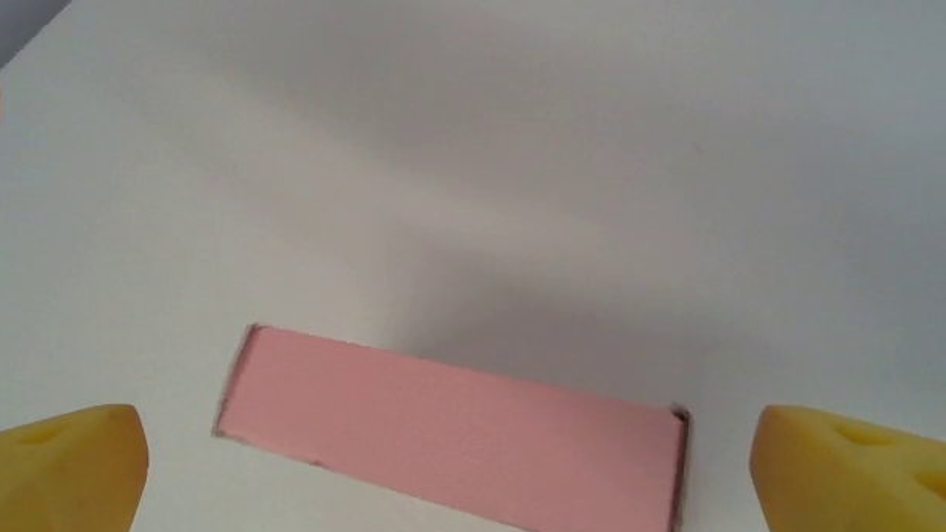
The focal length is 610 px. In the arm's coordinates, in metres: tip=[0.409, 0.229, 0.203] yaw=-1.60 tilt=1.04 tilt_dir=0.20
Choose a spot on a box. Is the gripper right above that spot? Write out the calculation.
Box: at (447, 443)
Spot straight below the gripper: (573, 486)
Gap right in the picture: about -0.036 m
Gap up in the picture: about 0.013 m
Picture right, in the arm's axes = (cos(yaw), sin(yaw)) = (cos(-1.60), sin(-1.60)) = (-0.029, -1.000)
Picture up, in the arm's axes = (-sin(yaw), cos(yaw)) = (1.000, -0.029)
Move = gap right * picture right + gap up * picture up = -0.036 * (-0.029, -1.000) + 0.013 * (1.000, -0.029) = (0.014, 0.036) m
New position = tip + move = (0.409, 0.229) + (0.014, 0.036) = (0.423, 0.265) m
Length of the move = sqrt(0.014^2 + 0.036^2) = 0.039 m
Lined up (within 0.02 m)? 0.039 >= 0.02, so no
